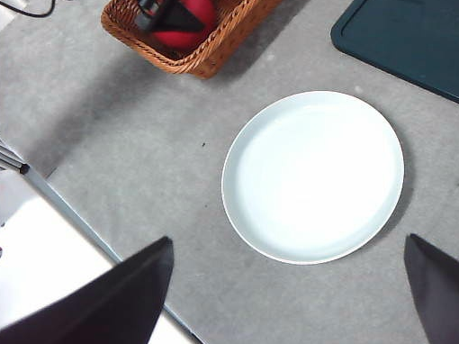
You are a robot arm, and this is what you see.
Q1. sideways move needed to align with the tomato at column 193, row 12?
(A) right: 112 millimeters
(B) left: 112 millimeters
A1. B

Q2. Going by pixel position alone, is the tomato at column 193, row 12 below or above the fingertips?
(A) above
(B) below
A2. A

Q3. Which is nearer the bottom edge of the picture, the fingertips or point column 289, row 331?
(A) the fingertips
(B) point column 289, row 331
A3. B

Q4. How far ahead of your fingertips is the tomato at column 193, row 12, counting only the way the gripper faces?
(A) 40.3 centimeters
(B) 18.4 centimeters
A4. A

